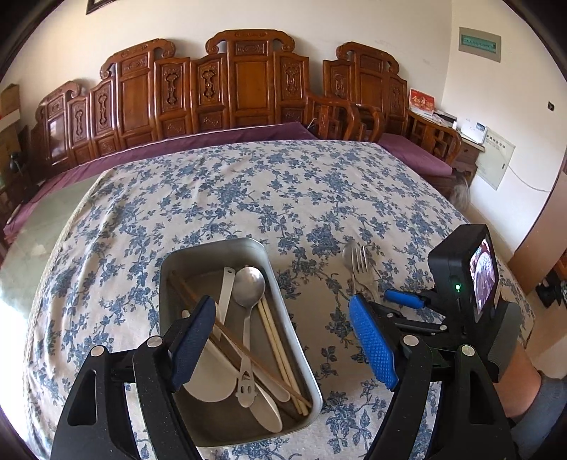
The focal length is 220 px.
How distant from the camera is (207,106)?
101.7 centimetres

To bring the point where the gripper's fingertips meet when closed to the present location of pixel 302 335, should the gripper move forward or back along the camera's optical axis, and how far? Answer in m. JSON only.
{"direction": "forward", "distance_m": 0.096}

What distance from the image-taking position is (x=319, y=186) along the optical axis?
0.45 metres

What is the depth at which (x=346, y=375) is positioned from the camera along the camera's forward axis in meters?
0.19

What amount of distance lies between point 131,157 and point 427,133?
180.9cm

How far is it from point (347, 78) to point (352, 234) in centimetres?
132.2

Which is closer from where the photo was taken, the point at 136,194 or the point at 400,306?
the point at 400,306

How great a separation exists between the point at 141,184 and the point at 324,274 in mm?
472

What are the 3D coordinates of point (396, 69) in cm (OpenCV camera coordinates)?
(83.1, -126.0, 106.4)

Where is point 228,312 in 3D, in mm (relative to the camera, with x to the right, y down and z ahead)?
(-63, 84, 238)

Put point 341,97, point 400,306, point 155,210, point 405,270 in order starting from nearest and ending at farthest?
1. point 400,306
2. point 405,270
3. point 155,210
4. point 341,97

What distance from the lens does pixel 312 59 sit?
1.01 m

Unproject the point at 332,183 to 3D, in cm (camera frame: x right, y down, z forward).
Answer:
(10.9, -12.7, 46.6)

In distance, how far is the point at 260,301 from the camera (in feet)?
0.82

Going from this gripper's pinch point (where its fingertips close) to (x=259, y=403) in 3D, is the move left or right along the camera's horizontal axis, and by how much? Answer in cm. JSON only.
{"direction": "left", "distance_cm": 2.1}

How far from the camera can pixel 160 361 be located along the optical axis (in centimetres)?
6.1

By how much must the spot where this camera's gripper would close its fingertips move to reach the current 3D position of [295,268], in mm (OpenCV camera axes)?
(16, 3, 163)

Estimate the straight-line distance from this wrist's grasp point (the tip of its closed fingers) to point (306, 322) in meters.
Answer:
0.13

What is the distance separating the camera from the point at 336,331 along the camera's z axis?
23.1cm

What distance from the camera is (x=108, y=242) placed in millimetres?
301

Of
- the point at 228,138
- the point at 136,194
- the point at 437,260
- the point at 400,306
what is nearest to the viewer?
the point at 437,260

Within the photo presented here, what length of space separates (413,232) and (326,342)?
278 mm

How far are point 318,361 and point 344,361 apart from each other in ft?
0.10

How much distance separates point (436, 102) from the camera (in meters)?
1.29

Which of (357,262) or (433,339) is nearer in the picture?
(433,339)

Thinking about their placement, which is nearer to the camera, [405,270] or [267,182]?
[405,270]

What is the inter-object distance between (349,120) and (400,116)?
94.0 centimetres
